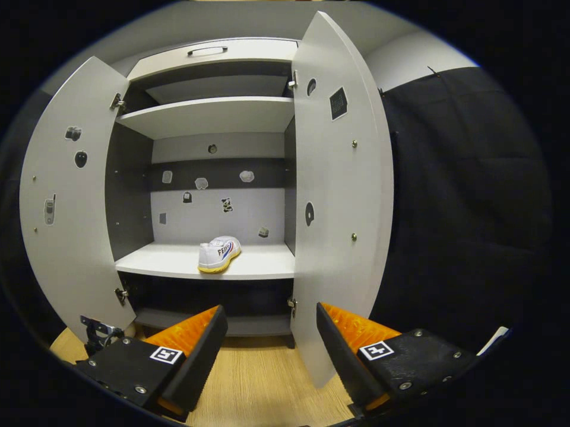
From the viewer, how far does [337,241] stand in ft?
0.673

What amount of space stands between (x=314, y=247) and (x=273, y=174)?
0.460 metres

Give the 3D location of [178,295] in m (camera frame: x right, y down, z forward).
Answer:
(-0.382, 0.339, 0.548)

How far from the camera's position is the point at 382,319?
808 millimetres

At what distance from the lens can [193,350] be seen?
2.68 inches

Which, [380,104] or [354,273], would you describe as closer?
[380,104]

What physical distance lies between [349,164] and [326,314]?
0.503 feet

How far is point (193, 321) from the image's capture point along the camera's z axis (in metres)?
0.101

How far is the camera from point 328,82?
184 millimetres

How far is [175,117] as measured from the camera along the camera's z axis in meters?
0.402

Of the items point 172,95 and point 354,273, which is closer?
point 354,273

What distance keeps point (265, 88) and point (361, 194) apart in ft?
2.105

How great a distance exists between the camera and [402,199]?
80.6 cm

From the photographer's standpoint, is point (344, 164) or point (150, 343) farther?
point (344, 164)

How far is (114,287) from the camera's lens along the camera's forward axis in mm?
301

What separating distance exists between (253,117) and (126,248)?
599 mm

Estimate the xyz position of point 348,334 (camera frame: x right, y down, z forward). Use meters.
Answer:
(0.042, 0.085, 0.090)
